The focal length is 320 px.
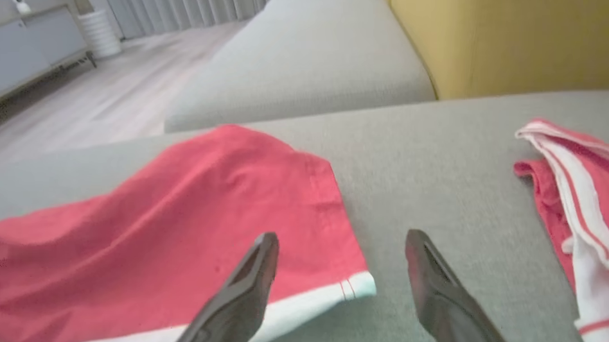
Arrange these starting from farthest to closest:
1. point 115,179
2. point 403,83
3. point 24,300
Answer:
1. point 403,83
2. point 115,179
3. point 24,300

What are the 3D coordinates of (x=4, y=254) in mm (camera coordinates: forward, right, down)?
(223, -205, 57)

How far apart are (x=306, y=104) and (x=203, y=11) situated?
11.817ft

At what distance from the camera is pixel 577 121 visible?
0.316 meters

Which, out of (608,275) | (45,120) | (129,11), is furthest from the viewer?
(129,11)

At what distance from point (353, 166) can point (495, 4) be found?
1.155 feet

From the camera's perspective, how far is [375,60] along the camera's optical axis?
0.665 metres

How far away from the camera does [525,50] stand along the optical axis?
464 millimetres

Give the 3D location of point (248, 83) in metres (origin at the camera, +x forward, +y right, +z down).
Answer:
(0.677, -0.110, -0.173)

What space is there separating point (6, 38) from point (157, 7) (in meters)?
1.784

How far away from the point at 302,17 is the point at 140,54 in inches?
100.01

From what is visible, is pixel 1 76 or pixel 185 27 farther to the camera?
pixel 185 27

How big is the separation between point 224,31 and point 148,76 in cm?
116.6

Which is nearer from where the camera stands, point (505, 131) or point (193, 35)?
point (505, 131)

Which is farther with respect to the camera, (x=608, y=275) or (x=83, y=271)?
(x=83, y=271)

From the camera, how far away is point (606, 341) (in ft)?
0.420

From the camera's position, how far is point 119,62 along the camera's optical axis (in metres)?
2.973

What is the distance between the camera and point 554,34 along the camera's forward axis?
44.6cm

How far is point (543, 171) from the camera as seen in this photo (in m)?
0.224

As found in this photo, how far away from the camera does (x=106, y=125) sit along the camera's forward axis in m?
1.732

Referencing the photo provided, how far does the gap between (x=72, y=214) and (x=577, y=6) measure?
631mm

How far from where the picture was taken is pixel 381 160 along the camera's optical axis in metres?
0.306

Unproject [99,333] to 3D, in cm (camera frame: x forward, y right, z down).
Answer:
(20.0, -13.1, 10.4)
